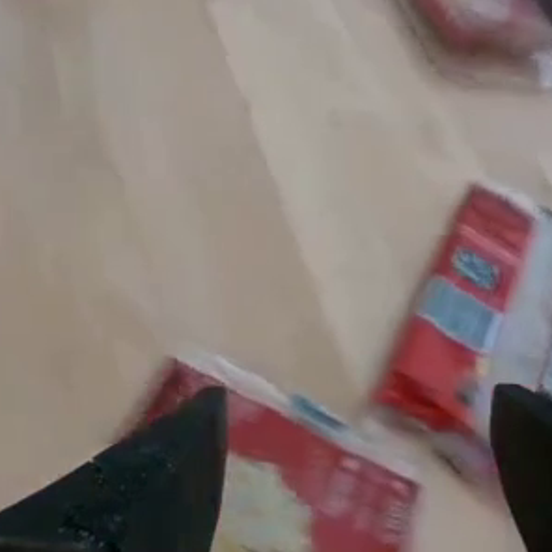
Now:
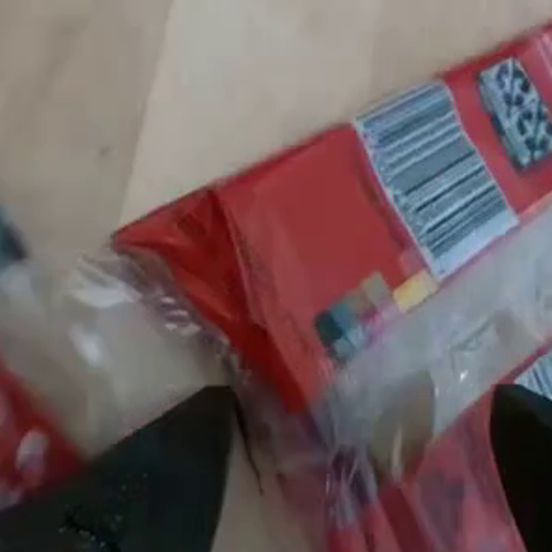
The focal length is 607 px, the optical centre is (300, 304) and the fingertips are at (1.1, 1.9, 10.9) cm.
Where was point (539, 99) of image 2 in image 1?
[479, 257]
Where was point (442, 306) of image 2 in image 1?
[496, 365]
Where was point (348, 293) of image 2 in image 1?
[459, 380]
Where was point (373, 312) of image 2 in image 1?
[472, 381]
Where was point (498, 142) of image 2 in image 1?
[475, 286]
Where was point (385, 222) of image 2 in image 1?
[455, 345]
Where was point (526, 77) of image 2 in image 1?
[469, 251]
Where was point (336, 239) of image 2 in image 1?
[445, 362]
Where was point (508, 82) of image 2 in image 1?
[463, 258]
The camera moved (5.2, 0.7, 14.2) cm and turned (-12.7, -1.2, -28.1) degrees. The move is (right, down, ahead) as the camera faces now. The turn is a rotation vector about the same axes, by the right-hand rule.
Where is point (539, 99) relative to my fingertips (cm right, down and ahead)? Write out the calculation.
Same point in image 1: (479, 257)
Lens distortion: small
With the camera's turn undone = (479, 257) rotated by (12.7, 1.2, 28.1) degrees = (531, 220)
Disparity in y = 220 − 99 = 121 px
Pixels from centre = 220 − 304 = -84 px
Depth = (focal length × move down − pixels from centre × move ahead) / disparity = (607 × 0.7 − (-84) × 14.2) / 121 = (424.9 − (-1192.8)) / 121 = 1617.7 / 121 = 13.4 cm
Right of the camera = (x − centre x) × depth / focal length = (539 − 300) × 13.4 / 607 = 5.3 cm
Down from the camera = (y − centre y) × depth / focal length = (99 − 304) × 13.4 / 607 = -4.5 cm
From the fingertips = (right, down, depth) − fingertips = (5.3, -4.5, 13.4) − (1.1, 1.9, 10.9) = (4.2, -6.4, 2.5) cm
Would the fingertips close on that exact spot? no
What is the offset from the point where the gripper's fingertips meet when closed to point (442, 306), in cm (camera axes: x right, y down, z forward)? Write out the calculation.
Same point in image 1: (496, 365)
Lens distortion: small
With the camera's turn undone = (496, 365) rotated by (12.7, 1.2, 28.1) degrees = (487, 323)
Disparity in x = 487 − 442 = 45 px
Pixels from centre = 487 − 300 = 187 px
Depth = (focal length × move right − pixels from centre × move ahead) / disparity = (607 × 5.2 − 187 × 14.2) / 45 = (3156.4 − 2655.4) / 45 = 501 / 45 = 11.1 cm
Right of the camera = (x − centre x) × depth / focal length = (442 − 300) × 11.1 / 607 = 2.6 cm
Down from the camera = (y − centre y) × depth / focal length = (306 − 304) × 11.1 / 607 = 0.0 cm
From the fingertips = (right, down, depth) − fingertips = (2.6, 0.0, 11.1) − (1.1, 1.9, 10.9) = (1.5, -1.9, 0.2) cm
Would the fingertips close on that exact spot? maybe
